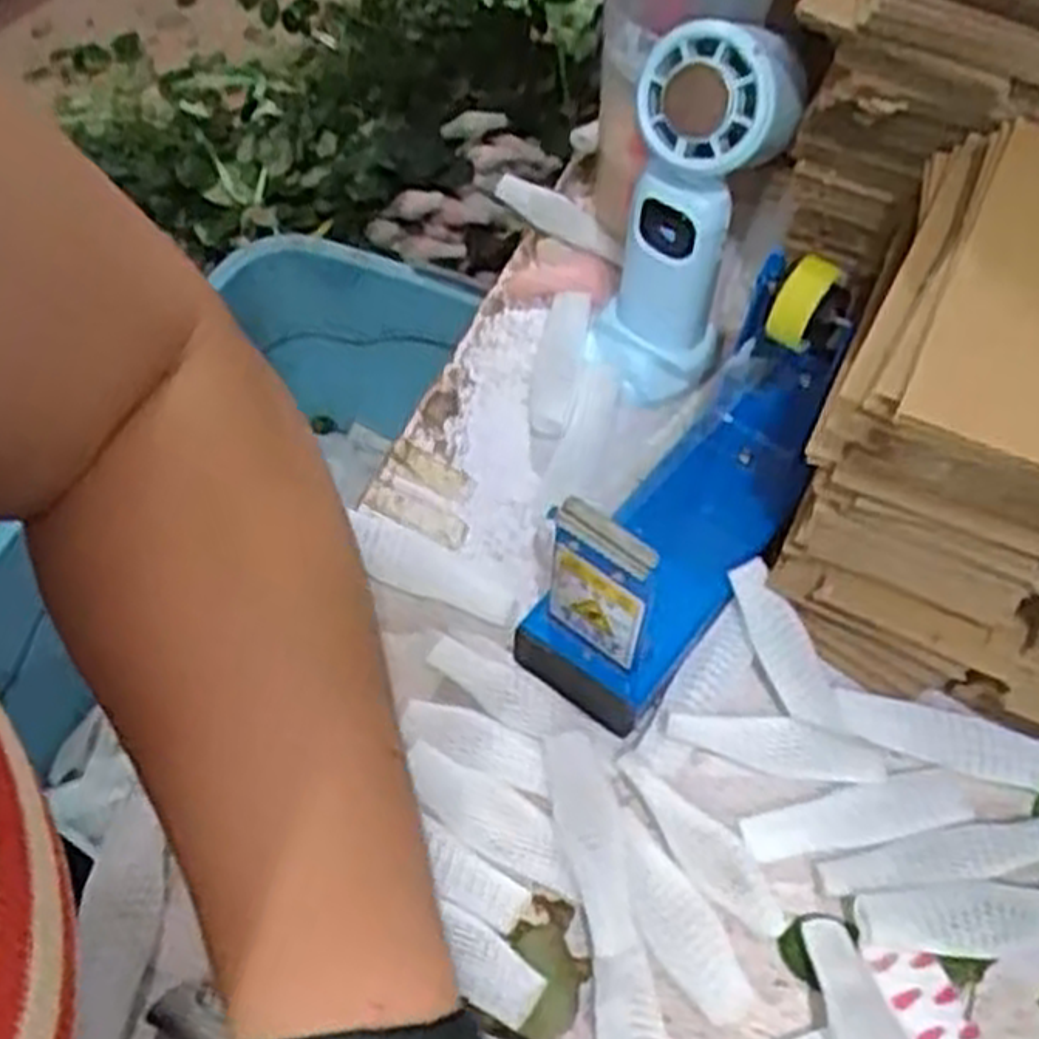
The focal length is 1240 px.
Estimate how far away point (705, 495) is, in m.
0.479
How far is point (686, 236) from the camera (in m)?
0.530
